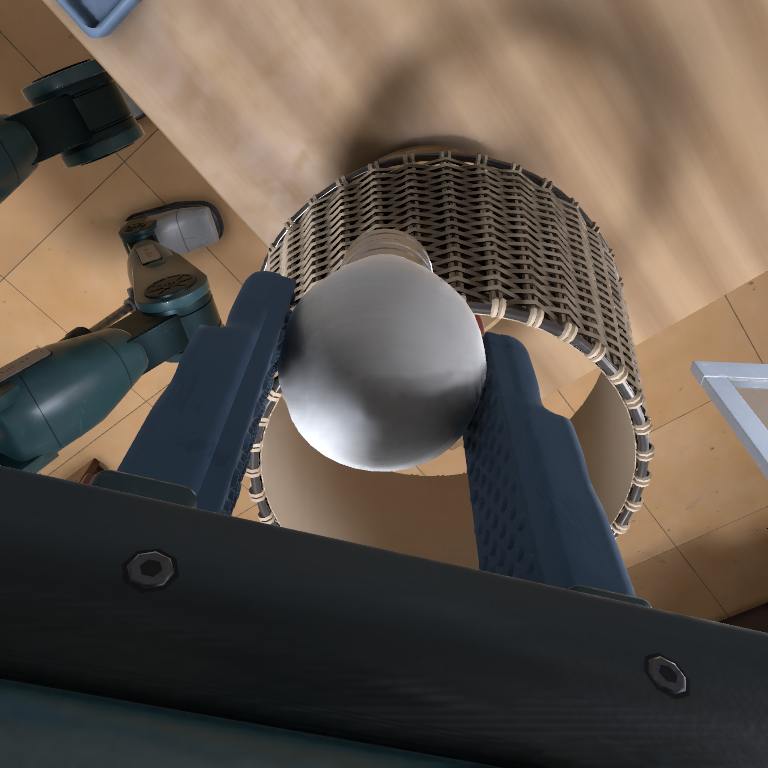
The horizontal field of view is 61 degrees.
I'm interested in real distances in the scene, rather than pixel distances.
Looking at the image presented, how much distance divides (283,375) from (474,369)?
39 millimetres

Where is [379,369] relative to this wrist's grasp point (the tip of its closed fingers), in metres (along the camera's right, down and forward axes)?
(0.000, 0.007, -0.032)

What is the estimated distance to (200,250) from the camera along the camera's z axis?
1.35 m

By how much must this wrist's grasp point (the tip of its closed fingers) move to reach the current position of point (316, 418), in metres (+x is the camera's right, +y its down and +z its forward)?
(-0.013, 0.017, -0.025)

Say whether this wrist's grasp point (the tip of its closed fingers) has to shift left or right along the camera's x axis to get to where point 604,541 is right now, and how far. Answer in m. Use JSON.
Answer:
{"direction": "right", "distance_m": 0.034}

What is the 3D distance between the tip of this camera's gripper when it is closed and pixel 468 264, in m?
0.10

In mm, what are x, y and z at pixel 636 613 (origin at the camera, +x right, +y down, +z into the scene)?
(27, 25, 70)

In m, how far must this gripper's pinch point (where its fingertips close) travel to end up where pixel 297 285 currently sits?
0.14

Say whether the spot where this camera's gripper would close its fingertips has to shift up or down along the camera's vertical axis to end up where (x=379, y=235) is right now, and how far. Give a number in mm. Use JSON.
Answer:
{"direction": "up", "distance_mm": 30}

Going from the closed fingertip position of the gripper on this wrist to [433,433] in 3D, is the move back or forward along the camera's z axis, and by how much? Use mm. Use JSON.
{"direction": "back", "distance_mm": 24}

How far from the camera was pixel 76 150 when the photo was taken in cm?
76.1

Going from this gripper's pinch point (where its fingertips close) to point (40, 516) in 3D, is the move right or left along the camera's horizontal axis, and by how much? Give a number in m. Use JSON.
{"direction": "left", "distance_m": 0.030}

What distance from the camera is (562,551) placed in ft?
0.31

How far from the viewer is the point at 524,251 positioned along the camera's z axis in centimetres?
25.7

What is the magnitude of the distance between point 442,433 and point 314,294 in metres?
0.04

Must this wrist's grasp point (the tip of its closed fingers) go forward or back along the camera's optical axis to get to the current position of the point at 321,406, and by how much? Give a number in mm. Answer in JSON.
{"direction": "back", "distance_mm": 27}

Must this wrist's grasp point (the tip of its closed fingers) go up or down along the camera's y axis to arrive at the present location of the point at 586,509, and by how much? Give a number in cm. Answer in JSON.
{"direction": "down", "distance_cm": 3.0}

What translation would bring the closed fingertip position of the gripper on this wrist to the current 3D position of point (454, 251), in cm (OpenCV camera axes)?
(2.8, -4.1, 9.8)

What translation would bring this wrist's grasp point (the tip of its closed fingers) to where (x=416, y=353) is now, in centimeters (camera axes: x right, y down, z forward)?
(0.7, 0.4, -3.1)

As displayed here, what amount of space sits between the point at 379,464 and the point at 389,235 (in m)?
0.07
